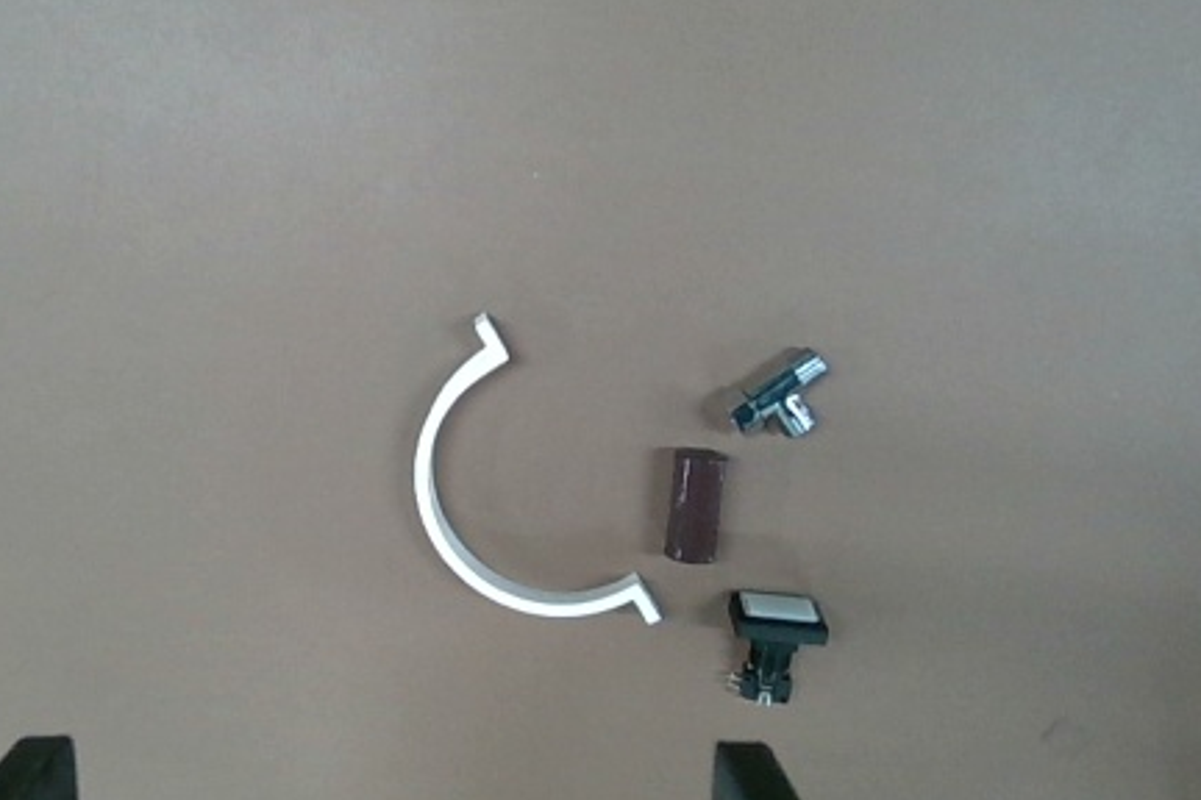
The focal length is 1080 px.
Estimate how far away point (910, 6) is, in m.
0.567
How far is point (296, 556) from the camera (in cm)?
64.6
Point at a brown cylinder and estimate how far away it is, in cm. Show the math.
Position in the image: (696, 473)
Endpoints: (689, 563), (701, 450)
Size in the image = sqrt((701 - 689)^2 + (563 - 450)^2) = 114 px
True size ≈ 6.4 cm
Depth = focal length * true size / size in the image = 1080 * 6.4 / 114 = 60.6 cm
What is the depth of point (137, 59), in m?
0.605
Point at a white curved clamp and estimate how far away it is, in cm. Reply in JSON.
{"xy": [604, 598], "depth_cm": 61.2}
